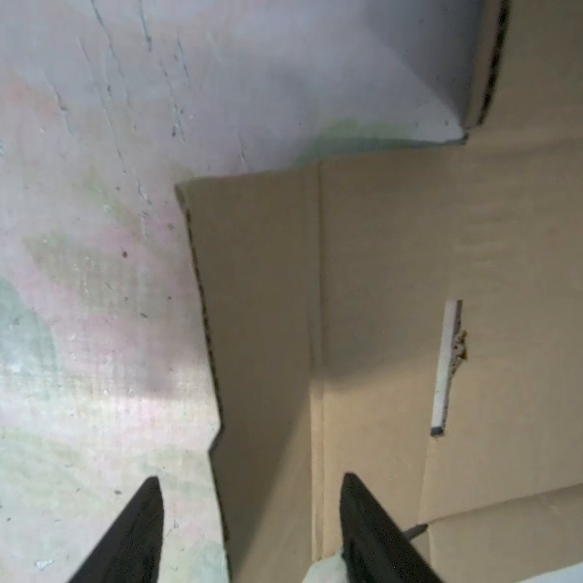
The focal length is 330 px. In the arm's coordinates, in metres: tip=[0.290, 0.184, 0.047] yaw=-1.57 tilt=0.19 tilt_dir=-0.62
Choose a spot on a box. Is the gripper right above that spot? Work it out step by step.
Box: pixel (545, 223)
Going straight down, the gripper lands at: (243, 493)
Gap right in the picture ~ 0.113 m
Gap up in the picture ~ 0.068 m
Picture right, in the arm's axes = (cos(yaw), sin(yaw)) = (cos(-1.57), sin(-1.57)) = (0.001, -1.000)
Picture up, in the arm's axes = (-sin(yaw), cos(yaw)) = (1.000, 0.001)
Move = gap right * picture right + gap up * picture up = 0.113 * (0.001, -1.000) + 0.068 * (1.000, 0.001) = (0.068, -0.113) m
New position = tip + move = (0.290, 0.184) + (0.068, -0.113) = (0.358, 0.071) m
Length of the move = sqrt(0.068**2 + (-0.113)**2) = 0.132 m
Lined up (within 0.02 m)? 0.132 >= 0.02, so no
